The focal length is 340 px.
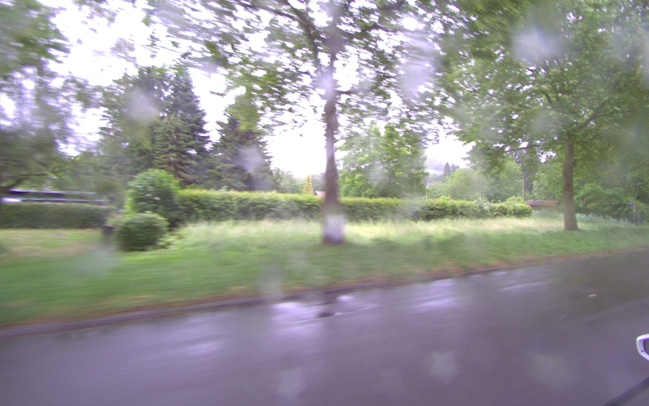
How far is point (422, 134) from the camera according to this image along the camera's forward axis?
579 inches

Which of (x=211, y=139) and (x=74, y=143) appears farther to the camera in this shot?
(x=211, y=139)

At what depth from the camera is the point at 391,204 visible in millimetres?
29029

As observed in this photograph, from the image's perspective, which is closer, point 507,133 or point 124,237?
point 124,237

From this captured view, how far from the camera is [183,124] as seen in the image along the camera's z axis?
39.8m

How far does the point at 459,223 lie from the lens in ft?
89.6

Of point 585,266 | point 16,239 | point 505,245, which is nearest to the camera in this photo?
point 585,266

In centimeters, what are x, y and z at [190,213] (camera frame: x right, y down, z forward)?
(-865, 63, 2176)

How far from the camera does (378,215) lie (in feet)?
93.9

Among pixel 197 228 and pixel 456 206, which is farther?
pixel 456 206

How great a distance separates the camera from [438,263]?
7599 millimetres

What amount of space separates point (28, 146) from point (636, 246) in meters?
23.6

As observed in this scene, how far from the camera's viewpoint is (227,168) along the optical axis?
4690 centimetres

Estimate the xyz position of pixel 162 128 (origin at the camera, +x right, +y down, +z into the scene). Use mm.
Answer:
(-17975, -7861, 37410)

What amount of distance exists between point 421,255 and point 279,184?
43.5 meters

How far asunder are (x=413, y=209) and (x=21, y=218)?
28586 millimetres

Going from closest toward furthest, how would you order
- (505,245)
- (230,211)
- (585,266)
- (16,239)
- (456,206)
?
(585,266)
(505,245)
(16,239)
(230,211)
(456,206)

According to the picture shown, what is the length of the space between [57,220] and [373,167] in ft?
79.6

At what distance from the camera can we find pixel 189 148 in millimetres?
40318

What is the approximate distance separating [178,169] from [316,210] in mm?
19767

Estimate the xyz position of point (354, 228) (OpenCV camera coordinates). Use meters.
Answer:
(1.86, 1.55, 20.72)

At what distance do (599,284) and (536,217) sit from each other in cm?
3937

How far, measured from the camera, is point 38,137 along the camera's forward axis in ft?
40.4
